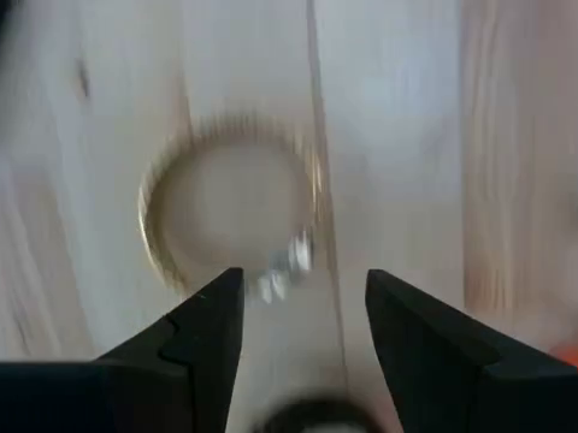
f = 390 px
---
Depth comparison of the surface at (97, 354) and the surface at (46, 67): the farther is the surface at (97, 354).
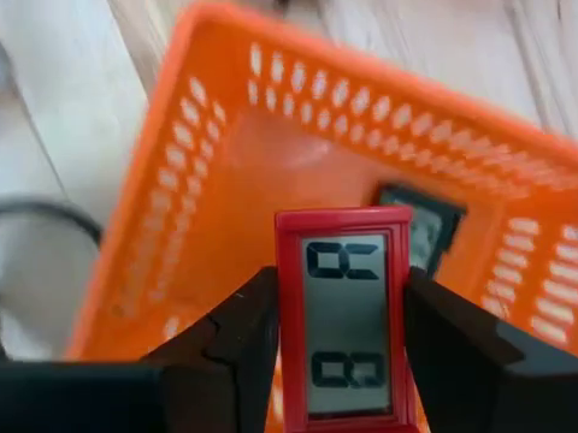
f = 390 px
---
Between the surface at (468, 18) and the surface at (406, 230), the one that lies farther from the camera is the surface at (468, 18).
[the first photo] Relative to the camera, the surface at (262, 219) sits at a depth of 13.4 cm.
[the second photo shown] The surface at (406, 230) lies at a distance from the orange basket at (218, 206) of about 8.6 cm.
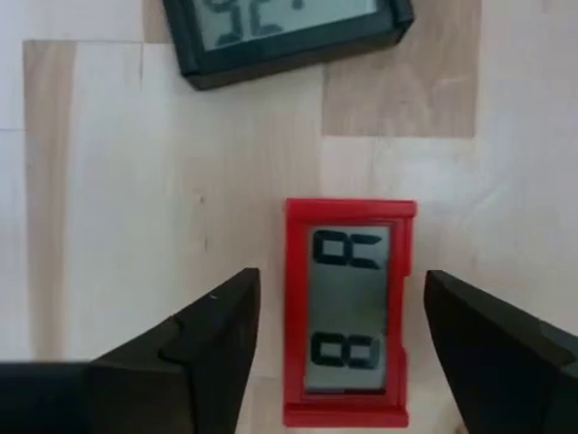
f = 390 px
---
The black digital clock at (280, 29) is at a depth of 10.2 cm.
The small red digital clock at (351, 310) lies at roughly 10.3 cm from the camera.
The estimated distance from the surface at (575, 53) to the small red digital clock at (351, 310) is 10.1 cm.
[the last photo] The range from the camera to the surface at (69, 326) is 12.1 cm.
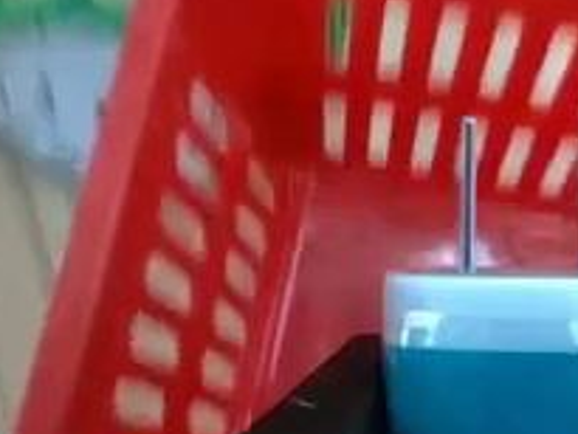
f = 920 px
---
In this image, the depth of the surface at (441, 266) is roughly 14.5 cm.
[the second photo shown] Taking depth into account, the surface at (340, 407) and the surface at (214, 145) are 10.0 cm apart.
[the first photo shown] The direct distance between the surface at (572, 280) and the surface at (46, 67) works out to 19.2 cm.
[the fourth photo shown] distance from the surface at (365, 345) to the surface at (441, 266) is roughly 4.3 cm
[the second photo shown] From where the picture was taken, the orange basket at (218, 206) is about 15.9 cm away.
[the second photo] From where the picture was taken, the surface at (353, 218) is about 9.4 cm away.
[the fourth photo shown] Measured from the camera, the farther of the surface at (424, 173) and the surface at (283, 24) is the surface at (424, 173).
